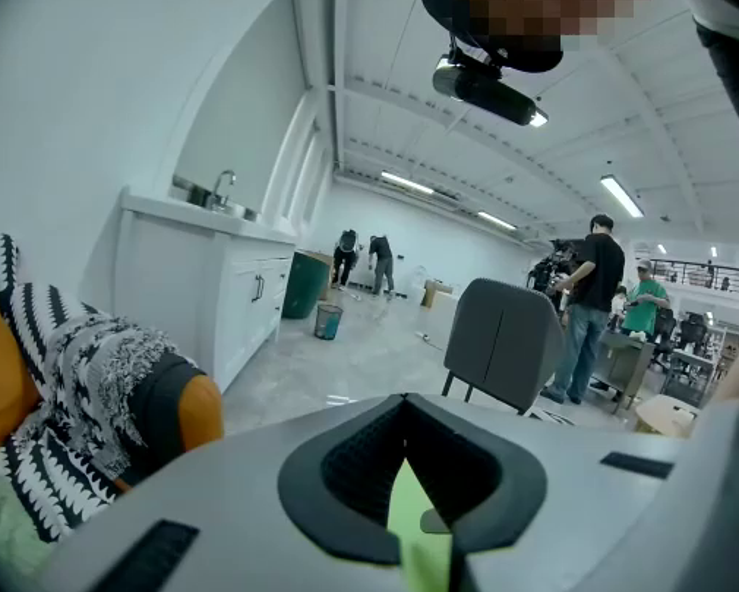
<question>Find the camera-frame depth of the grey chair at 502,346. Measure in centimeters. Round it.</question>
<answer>Around 69 cm.</answer>
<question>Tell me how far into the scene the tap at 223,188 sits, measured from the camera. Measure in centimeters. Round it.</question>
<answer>It's roughly 136 cm from the lens.</answer>
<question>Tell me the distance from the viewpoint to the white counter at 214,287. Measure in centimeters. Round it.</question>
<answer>61 cm.</answer>
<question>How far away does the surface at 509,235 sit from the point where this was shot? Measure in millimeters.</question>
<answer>It's about 4241 mm away.</answer>
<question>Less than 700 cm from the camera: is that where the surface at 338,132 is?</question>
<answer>Yes.</answer>
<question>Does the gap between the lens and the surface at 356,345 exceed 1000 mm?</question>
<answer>Yes.</answer>
